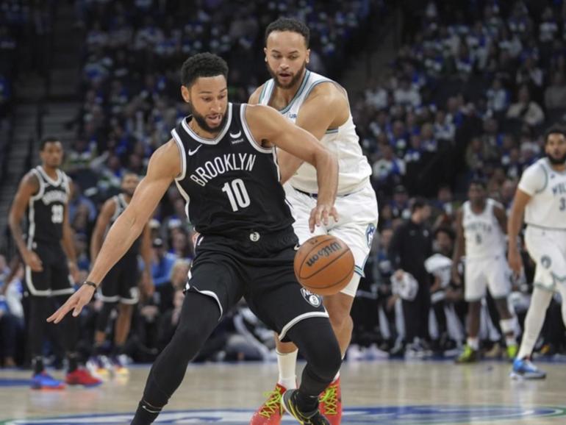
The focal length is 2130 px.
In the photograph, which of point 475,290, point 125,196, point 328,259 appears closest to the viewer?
point 328,259

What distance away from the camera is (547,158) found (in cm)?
1883

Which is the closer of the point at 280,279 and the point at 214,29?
the point at 280,279

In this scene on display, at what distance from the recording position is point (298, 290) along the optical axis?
9.63 meters

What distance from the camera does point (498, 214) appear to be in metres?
25.1

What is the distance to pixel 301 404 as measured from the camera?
984 cm

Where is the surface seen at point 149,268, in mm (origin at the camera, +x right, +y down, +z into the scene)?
(-1352, 562, 21609)

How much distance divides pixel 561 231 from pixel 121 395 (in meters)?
4.35

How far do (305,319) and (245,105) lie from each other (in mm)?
1128

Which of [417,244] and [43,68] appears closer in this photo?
[417,244]

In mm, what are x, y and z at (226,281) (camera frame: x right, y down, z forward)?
(-251, 310, 9531)

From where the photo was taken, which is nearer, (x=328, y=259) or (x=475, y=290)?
(x=328, y=259)

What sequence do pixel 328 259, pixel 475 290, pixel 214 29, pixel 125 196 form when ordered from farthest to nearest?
pixel 214 29
pixel 475 290
pixel 125 196
pixel 328 259

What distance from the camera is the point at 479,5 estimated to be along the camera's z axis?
40969mm

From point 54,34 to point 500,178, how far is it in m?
22.5

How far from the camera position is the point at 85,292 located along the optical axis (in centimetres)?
909

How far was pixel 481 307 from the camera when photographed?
25875 millimetres

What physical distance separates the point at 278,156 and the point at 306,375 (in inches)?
44.3

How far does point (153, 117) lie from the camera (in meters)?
40.8

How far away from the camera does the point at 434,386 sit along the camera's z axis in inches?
699

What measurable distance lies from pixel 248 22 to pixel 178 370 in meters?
36.0

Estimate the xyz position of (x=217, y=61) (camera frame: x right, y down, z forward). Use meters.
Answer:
(-0.30, -0.68, 9.65)

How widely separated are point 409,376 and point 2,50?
2832 centimetres
